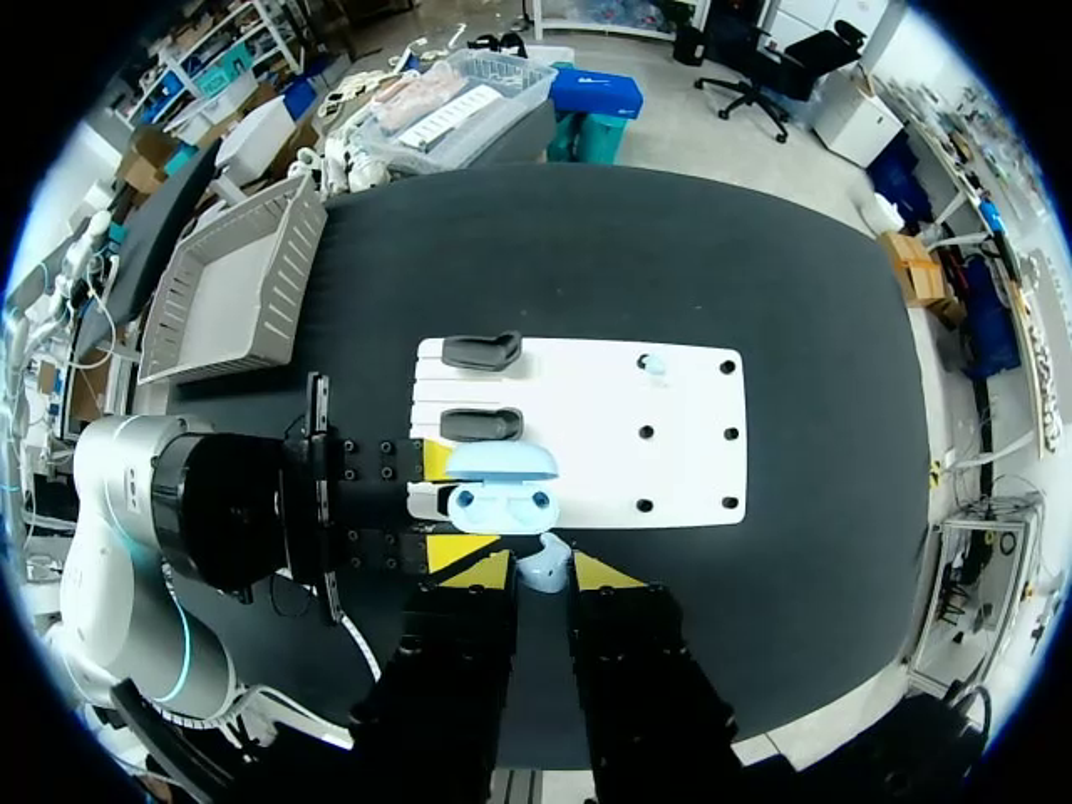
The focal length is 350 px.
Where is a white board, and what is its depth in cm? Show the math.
Location: (587, 397)
Edges: (576, 527), (582, 341)
Size in pixels = sqrt((582 - 576)^2 + (527 - 341)^2) = 186 px
Actual size: about 15.7 cm
Distance = focal length * actual size / size in pixels = 350 * 15.7 / 186 = 29.5 cm
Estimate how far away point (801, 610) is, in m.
0.265
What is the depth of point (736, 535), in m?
0.280
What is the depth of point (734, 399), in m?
0.287
